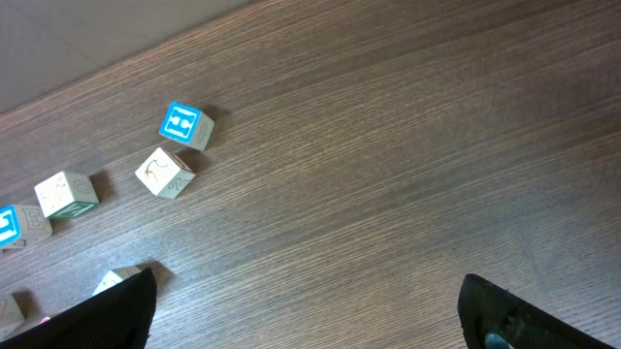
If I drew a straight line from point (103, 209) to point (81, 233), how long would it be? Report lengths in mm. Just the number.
29
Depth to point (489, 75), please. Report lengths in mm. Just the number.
278
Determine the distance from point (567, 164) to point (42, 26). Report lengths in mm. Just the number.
449
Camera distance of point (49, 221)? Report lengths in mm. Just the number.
293
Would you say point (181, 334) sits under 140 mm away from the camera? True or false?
False
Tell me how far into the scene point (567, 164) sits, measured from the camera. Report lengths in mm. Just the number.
259
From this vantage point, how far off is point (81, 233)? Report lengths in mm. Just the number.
290
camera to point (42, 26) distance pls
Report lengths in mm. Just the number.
257
